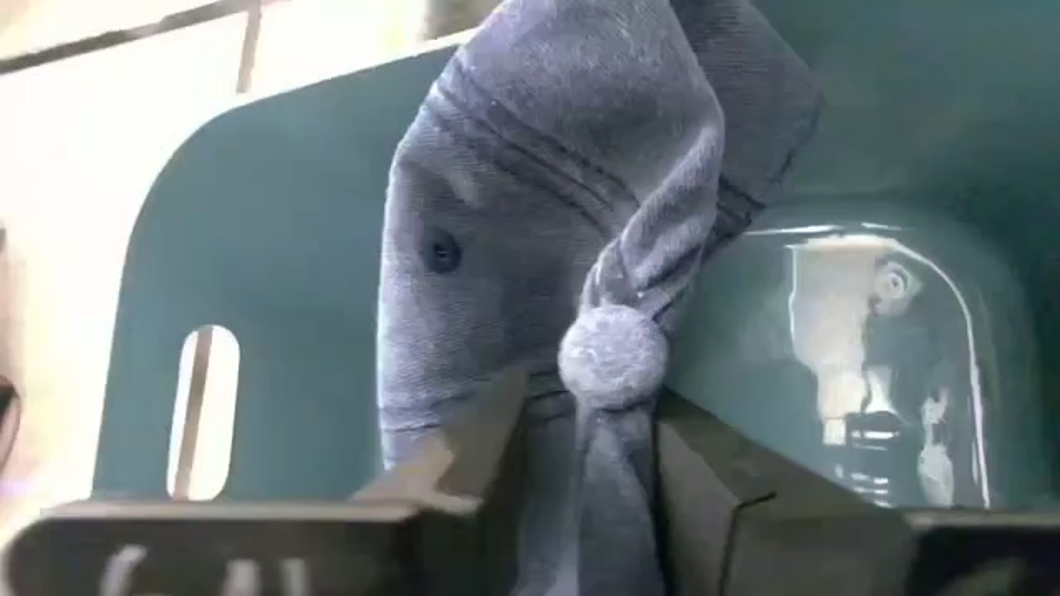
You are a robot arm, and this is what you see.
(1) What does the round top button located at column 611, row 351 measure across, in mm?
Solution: 16 millimetres.
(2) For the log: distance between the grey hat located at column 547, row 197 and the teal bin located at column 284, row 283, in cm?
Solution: 13.7 centimetres.
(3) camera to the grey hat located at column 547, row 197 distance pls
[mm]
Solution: 99 millimetres.
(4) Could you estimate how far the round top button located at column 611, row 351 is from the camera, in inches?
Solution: 3.1 inches.
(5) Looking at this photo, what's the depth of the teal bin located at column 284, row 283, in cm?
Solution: 19.8 centimetres.
